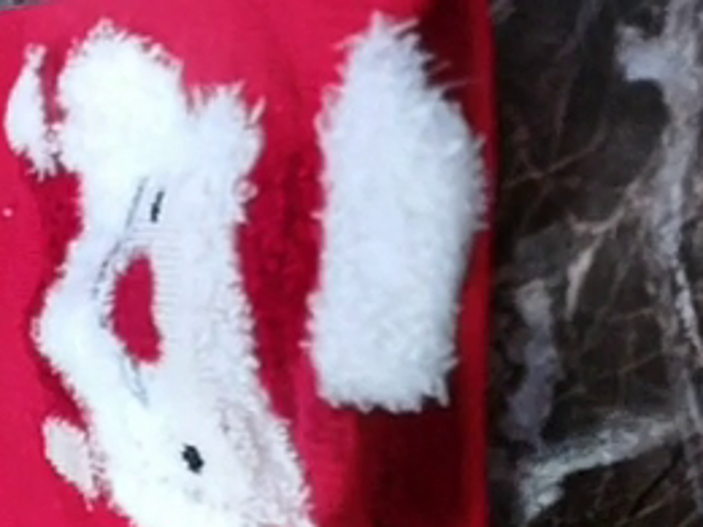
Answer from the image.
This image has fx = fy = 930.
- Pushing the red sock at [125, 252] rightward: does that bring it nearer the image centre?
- yes
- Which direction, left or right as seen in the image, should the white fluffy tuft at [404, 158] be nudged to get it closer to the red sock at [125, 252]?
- left
